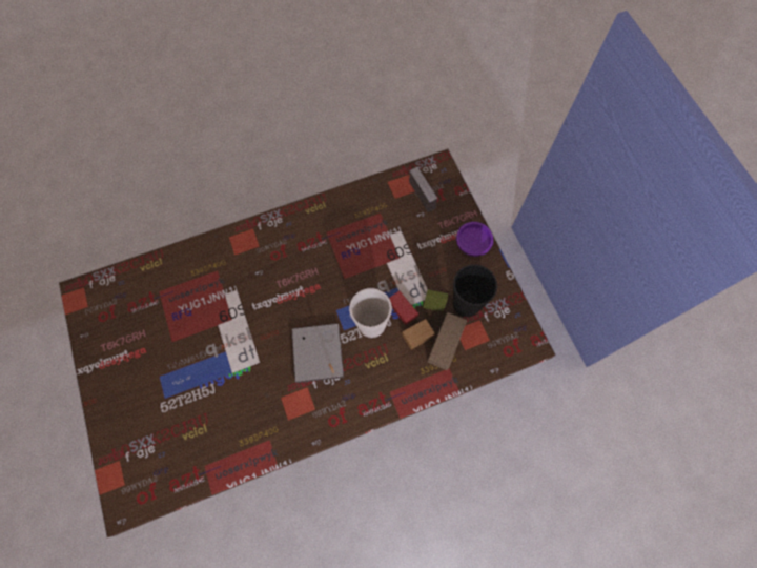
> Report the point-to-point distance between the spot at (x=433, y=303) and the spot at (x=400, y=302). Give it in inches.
2.6
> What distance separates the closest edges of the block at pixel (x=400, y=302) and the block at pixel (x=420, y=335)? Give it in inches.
0.5
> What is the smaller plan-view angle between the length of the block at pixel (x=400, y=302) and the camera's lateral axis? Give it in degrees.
54
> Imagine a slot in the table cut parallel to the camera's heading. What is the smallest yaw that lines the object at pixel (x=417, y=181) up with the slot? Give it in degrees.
26
